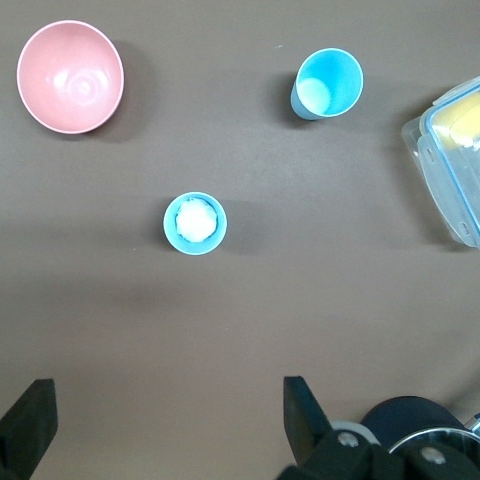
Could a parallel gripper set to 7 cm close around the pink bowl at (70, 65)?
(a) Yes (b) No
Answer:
b
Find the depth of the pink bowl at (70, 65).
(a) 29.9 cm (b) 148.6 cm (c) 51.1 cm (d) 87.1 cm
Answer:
c
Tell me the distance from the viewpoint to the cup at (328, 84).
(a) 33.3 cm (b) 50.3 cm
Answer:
b
